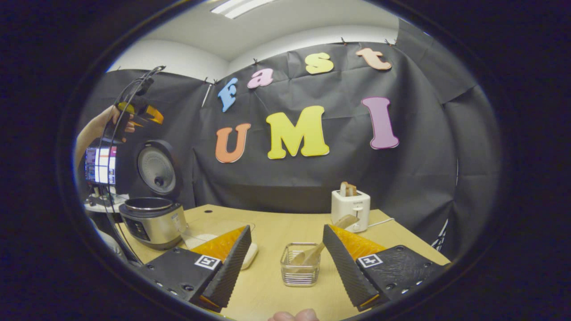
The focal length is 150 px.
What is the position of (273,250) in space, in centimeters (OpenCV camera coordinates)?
(-3.1, 27.1, 40.0)

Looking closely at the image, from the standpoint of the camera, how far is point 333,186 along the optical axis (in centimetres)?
69.0

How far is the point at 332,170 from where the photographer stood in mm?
684

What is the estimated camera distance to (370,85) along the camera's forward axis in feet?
1.846

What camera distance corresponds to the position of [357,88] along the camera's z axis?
1.973ft

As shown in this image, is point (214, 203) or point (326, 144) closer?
point (326, 144)

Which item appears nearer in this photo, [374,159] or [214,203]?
[374,159]

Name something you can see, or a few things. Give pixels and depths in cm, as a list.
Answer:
- counter [268,277]: 26.1 cm

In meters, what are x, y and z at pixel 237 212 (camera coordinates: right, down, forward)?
(-0.279, 0.264, 0.822)

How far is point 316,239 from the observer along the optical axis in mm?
463

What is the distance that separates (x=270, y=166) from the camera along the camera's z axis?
0.829 metres

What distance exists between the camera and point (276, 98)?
32.86 inches

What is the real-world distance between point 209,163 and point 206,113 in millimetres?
572

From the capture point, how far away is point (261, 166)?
2.805ft

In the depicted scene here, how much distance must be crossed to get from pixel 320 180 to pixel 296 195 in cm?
15.7

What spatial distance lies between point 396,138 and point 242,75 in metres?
1.338

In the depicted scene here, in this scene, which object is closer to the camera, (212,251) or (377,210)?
(212,251)

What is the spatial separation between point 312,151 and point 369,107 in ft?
1.339
